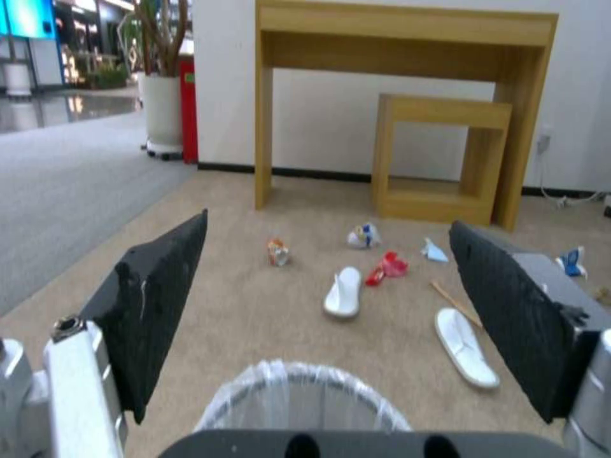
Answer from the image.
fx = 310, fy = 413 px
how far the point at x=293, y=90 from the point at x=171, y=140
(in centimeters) approx. 99.4 cm
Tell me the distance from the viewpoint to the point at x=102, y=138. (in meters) approx. 2.928 m
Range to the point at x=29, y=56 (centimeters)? approx. 549.7 cm
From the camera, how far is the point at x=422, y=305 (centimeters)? approx. 98.5 cm
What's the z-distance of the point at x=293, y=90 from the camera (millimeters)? approx. 2024 mm
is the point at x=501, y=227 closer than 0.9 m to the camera no
